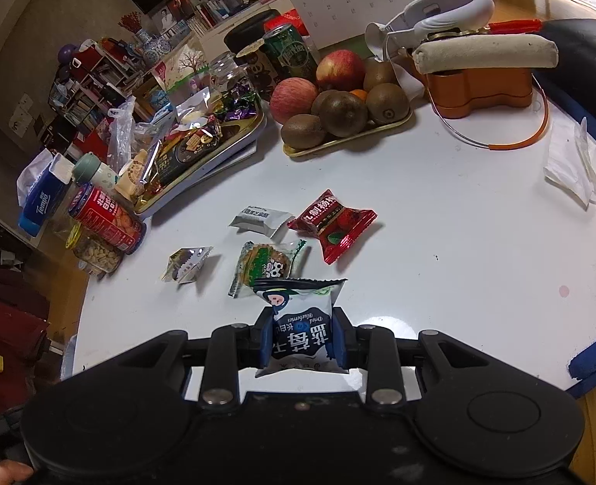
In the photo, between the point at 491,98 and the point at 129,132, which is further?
the point at 129,132

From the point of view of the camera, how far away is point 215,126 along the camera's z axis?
1.422ft

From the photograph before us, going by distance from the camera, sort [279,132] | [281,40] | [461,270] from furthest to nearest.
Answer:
[279,132] → [281,40] → [461,270]

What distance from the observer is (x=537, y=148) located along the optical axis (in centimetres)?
22.4

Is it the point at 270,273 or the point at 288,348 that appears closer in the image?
the point at 288,348

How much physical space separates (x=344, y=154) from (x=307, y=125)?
0.06 meters

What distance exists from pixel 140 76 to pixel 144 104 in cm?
47.3

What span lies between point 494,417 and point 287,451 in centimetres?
4.4

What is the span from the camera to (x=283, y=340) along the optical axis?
11.7cm

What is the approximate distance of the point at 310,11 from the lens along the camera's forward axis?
35.3 centimetres

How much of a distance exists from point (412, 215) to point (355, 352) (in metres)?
0.21

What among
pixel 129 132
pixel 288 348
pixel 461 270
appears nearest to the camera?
pixel 288 348

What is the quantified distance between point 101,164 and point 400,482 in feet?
2.08

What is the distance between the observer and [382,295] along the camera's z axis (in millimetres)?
243

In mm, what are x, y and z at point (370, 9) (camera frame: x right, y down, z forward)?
(111, -368, 333)

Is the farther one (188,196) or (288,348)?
(188,196)

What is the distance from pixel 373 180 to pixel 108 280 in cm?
55.7

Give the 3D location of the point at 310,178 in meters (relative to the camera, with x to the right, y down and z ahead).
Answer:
(0.015, -0.082, 0.364)

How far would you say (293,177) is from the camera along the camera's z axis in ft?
1.25

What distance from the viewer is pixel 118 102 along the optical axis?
89.16 inches

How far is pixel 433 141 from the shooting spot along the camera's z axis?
299mm

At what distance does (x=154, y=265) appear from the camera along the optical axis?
0.45 m

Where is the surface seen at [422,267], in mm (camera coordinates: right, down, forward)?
(110, 22, 237)
